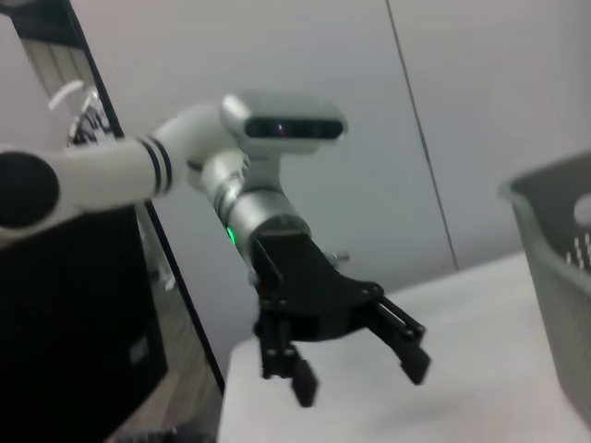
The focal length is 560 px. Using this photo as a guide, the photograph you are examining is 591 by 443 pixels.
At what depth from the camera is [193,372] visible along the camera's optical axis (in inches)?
93.50

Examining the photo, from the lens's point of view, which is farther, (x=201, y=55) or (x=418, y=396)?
(x=201, y=55)

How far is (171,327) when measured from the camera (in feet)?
8.636

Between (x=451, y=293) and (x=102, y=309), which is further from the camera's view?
(x=102, y=309)

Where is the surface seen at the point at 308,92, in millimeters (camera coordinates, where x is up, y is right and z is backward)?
(181, 10, -769)

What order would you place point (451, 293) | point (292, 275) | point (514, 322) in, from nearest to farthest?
point (292, 275) < point (514, 322) < point (451, 293)

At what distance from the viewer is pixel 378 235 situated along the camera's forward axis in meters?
0.819

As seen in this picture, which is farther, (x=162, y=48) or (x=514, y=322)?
(x=162, y=48)

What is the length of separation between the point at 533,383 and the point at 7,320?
24.17 inches

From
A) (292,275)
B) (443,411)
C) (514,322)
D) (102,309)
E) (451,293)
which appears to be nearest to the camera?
(292,275)

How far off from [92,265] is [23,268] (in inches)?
4.73

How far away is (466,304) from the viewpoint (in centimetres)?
68.5

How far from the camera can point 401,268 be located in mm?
831

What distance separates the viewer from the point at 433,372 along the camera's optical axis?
568 mm

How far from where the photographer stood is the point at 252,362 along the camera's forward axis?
0.718 meters

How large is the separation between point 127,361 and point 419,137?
0.577 metres

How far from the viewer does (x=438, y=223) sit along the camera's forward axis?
812 mm

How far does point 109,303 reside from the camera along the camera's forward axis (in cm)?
87.4

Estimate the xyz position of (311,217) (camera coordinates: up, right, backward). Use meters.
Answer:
(0.011, 0.015, -0.814)

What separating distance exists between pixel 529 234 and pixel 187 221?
53.6cm

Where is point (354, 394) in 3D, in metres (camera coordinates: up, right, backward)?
(-0.174, 0.054, -0.574)

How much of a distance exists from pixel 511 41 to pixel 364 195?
27.8cm

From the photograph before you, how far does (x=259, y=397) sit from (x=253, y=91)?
40.3 cm
